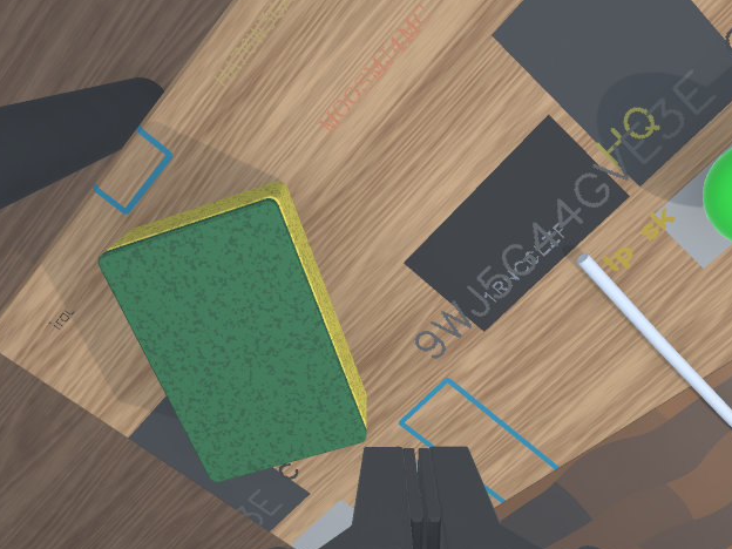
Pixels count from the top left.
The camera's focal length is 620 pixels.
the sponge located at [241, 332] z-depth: 10 inches
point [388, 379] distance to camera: 11 inches
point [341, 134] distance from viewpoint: 10 inches
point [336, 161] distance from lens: 10 inches
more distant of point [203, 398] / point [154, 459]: Point [154, 459]
